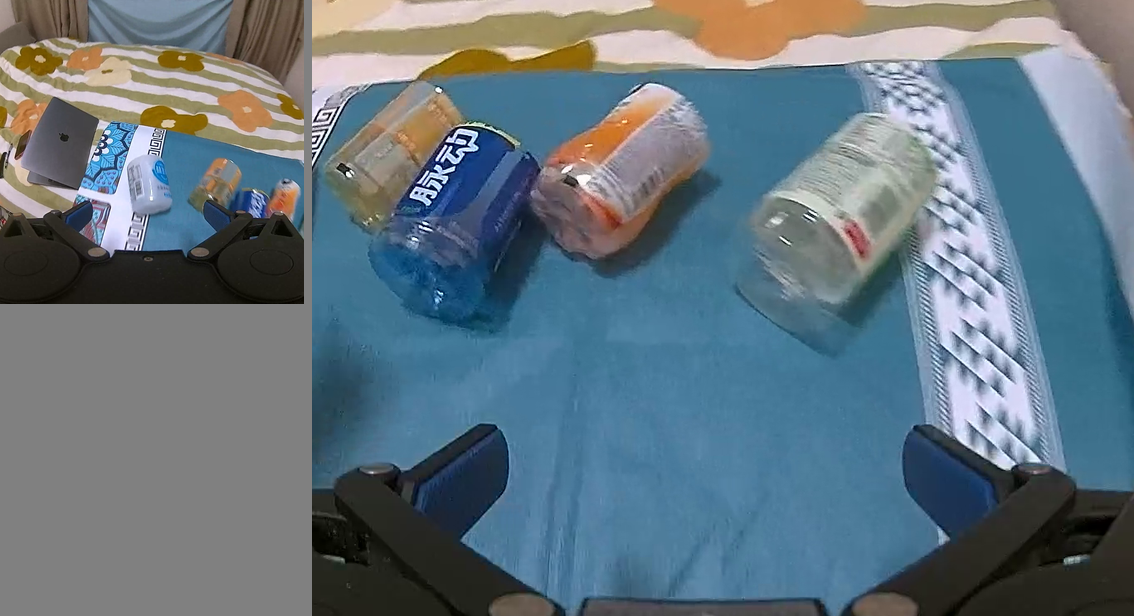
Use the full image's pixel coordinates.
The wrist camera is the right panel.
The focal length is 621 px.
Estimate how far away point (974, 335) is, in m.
0.30
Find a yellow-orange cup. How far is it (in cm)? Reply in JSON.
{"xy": [394, 152], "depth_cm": 31.3}
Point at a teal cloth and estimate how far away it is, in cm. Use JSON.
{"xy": [658, 388], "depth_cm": 29.0}
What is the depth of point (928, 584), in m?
0.06
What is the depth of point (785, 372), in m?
0.29
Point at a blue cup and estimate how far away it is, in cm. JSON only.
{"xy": [455, 226], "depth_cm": 27.6}
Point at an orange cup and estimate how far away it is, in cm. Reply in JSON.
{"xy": [621, 172], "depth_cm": 29.2}
